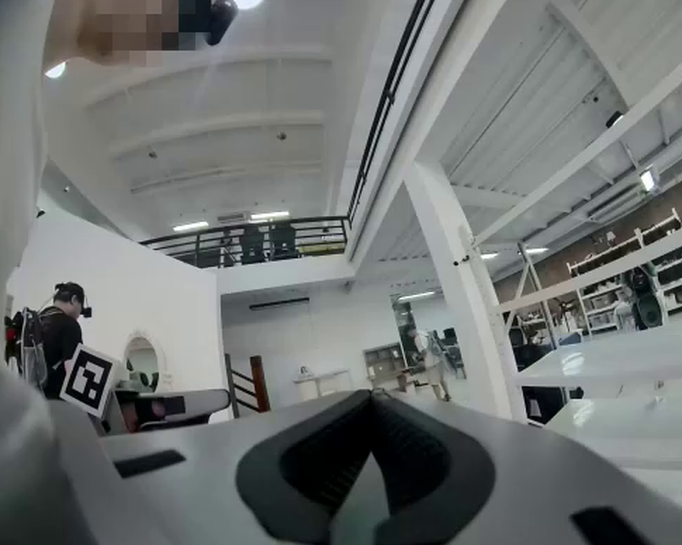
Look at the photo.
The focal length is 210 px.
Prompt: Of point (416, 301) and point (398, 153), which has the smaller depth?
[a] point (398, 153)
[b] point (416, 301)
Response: a

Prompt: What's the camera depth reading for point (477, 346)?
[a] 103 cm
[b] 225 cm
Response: a

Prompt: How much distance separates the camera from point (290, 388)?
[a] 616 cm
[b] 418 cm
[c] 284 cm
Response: b

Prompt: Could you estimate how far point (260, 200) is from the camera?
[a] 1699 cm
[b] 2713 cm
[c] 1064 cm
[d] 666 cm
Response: d

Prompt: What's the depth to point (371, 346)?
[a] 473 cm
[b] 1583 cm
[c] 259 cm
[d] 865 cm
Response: a

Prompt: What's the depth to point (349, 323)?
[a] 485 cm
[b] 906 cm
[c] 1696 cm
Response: a

